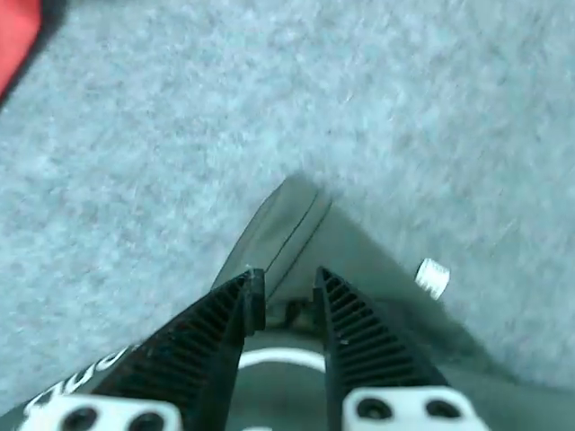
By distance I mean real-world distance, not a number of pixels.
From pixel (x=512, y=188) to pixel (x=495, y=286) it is 4.3 cm.
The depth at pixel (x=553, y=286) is 17.9 cm.
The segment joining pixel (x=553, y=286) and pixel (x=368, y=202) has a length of 9.5 cm.
